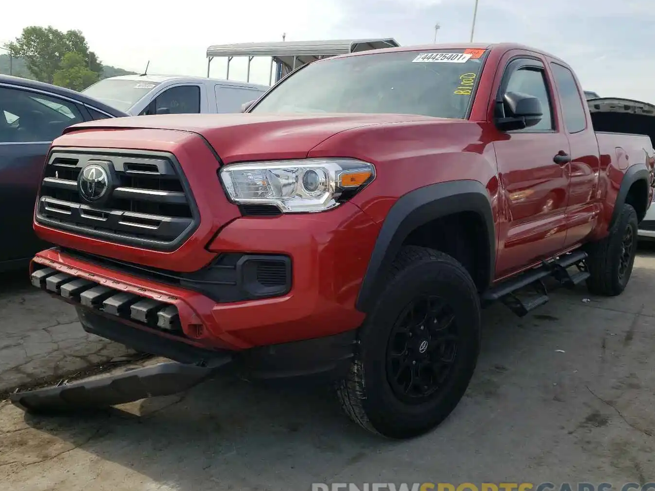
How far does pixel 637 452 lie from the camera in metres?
2.82

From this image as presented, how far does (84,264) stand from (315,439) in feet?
4.27

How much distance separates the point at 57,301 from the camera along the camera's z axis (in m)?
4.53

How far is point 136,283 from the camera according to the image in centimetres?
244

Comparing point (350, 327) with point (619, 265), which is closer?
point (350, 327)

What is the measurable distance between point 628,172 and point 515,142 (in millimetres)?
2360

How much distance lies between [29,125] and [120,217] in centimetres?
256

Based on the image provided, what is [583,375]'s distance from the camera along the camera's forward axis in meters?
3.76

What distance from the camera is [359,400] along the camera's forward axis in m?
2.52

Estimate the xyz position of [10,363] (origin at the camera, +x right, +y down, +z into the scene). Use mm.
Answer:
(-1795, 666, 3457)

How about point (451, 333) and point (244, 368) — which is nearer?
point (244, 368)

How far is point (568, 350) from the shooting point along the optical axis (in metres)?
4.22

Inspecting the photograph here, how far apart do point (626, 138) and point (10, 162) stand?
491 centimetres

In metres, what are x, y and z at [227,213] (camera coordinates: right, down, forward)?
(-0.37, -0.12, 2.24)

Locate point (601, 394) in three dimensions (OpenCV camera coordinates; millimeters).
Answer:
(1539, 838, 3463)

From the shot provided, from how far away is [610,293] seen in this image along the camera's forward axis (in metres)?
5.61

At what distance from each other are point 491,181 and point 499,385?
3.99 ft

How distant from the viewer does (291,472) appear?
2.54 meters

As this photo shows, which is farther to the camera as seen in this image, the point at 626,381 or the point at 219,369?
the point at 626,381

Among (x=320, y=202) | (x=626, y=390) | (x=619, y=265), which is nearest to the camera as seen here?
(x=320, y=202)

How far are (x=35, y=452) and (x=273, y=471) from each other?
3.36 ft

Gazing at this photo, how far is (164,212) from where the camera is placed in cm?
238

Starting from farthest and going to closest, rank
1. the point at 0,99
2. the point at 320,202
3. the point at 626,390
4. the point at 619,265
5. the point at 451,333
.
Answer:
the point at 619,265 → the point at 0,99 → the point at 626,390 → the point at 451,333 → the point at 320,202
